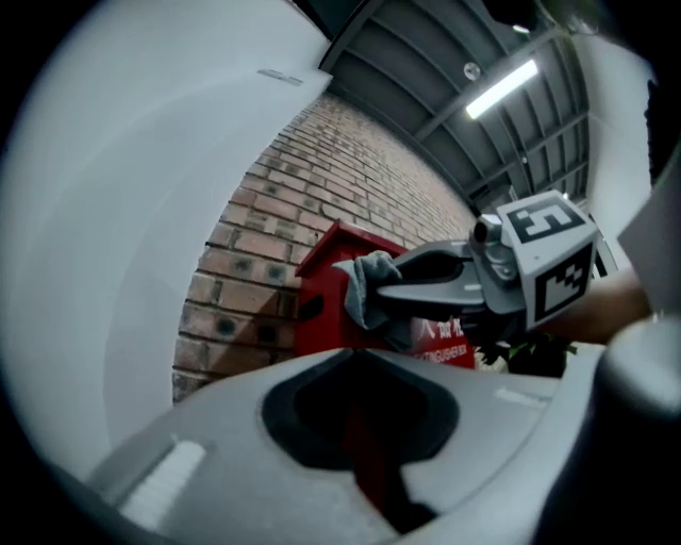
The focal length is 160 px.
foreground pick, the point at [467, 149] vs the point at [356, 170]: the point at [356, 170]
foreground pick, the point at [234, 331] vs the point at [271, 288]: the point at [234, 331]
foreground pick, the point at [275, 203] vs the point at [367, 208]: the point at [275, 203]
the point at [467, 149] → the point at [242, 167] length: 281.6 centimeters
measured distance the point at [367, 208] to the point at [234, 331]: 56.8 centimeters
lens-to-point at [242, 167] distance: 34.0 centimeters
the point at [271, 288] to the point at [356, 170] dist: 64.0 centimeters
